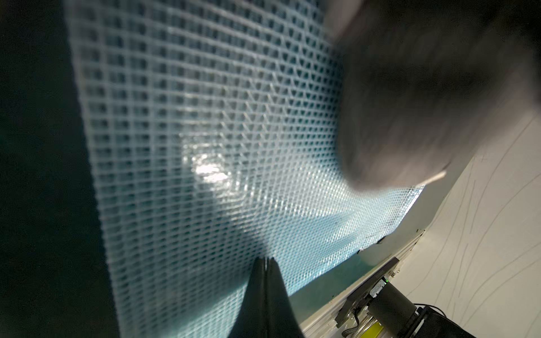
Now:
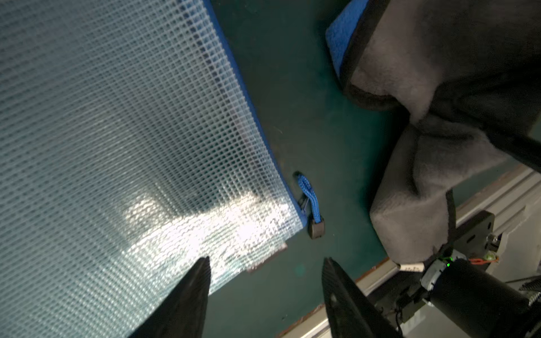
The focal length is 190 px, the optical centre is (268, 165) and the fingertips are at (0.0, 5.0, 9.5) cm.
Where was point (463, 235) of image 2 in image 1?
[388, 269]
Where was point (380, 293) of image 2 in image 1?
[353, 296]
